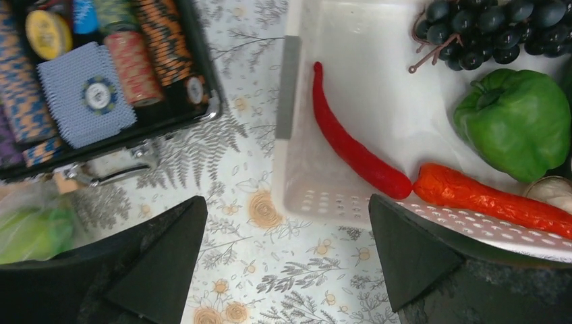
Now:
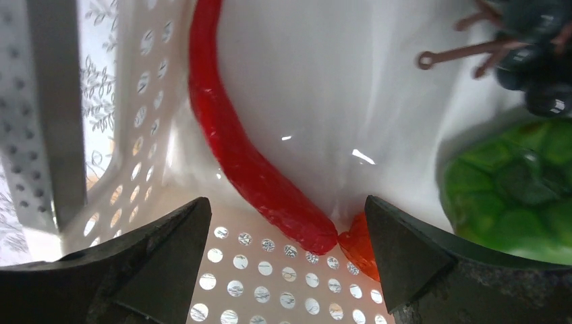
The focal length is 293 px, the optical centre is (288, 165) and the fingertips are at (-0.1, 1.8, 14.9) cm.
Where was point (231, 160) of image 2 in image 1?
[342, 147]
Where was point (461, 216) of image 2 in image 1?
[466, 127]
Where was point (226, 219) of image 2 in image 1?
[341, 189]
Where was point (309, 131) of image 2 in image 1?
[374, 125]
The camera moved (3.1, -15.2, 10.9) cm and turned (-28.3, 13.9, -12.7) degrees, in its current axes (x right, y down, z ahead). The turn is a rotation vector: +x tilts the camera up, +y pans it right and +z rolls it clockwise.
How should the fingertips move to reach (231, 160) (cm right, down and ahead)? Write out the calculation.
Match in image 1: (342, 147)
Lens distortion: small
With the camera's turn undone = (342, 147) rotated by (28.3, -13.9, 12.7) degrees = (293, -7)
Shift in y = -7 - 160 = -167 px
Pixels from centre = -7 - 165 = -172 px
Depth = (focal length · move down - pixels from centre · move ahead) / shift = (293 · (-15.2) - (-172) · 10.9) / (-167) = (-4453.6 - (-1874.8)) / (-167) = -2578.8 / (-167) = 15.4 cm
Right of the camera = (x - centre x) · depth / focal length = (231 - 288) · 15.4 / 293 = -3.0 cm
Down from the camera = (y - centre y) · depth / focal length = (160 - 165) · 15.4 / 293 = -0.3 cm
From the fingertips = (right, down, depth) - fingertips = (-3.0, -0.3, 15.4) - (-0.1, 1.8, 14.9) = (-2.9, -2.1, 0.5) cm
Between the fingers? no
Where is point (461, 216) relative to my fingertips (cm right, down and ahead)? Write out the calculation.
Match in image 1: (466, 127)
Lens distortion: small
With the camera's turn undone = (466, 127) rotated by (28.3, -13.9, 12.7) degrees = (420, 10)
Shift in y = 10 - 216 = -206 px
Pixels from centre = 10 - 165 = -155 px
Depth = (focal length · move down - pixels from centre · move ahead) / shift = (293 · (-15.2) - (-155) · 10.9) / (-206) = (-4453.6 - (-1689.5)) / (-206) = -2764.1 / (-206) = 13.4 cm
Right of the camera = (x - centre x) · depth / focal length = (461 - 288) · 13.4 / 293 = 7.9 cm
Down from the camera = (y - centre y) · depth / focal length = (216 - 165) · 13.4 / 293 = 2.3 cm
From the fingertips = (right, down, depth) - fingertips = (7.9, 2.3, 13.4) - (-0.1, 1.8, 14.9) = (8.0, 0.5, -1.5) cm
Between the fingers? no
